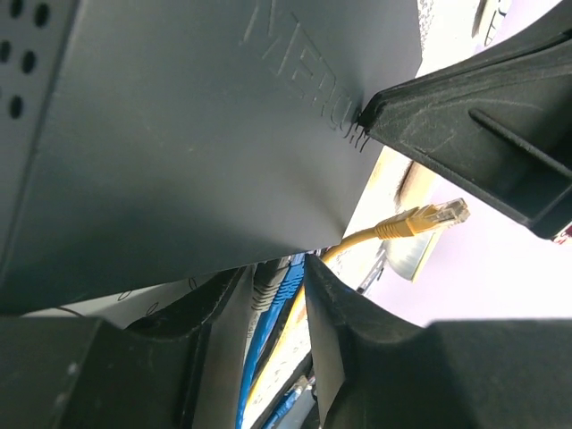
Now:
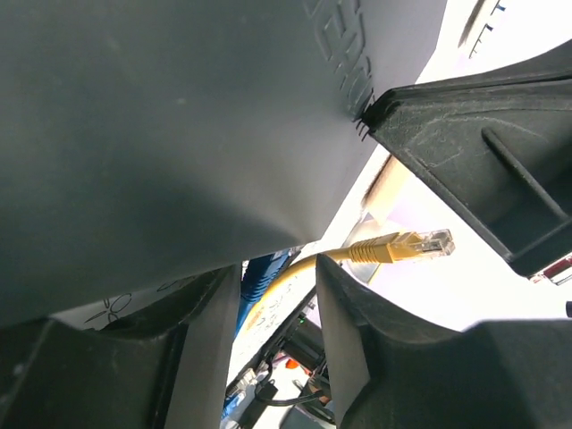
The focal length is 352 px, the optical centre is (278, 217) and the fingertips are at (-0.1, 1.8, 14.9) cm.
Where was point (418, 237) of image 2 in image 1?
[435, 209]
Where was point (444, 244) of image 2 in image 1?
[457, 212]
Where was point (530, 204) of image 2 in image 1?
[539, 171]
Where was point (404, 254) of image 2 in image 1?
[423, 226]
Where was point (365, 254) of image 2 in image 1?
[389, 230]
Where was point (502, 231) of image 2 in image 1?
[517, 200]
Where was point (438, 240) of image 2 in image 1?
[450, 209]
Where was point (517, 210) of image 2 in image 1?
[529, 178]
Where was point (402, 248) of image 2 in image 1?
[420, 220]
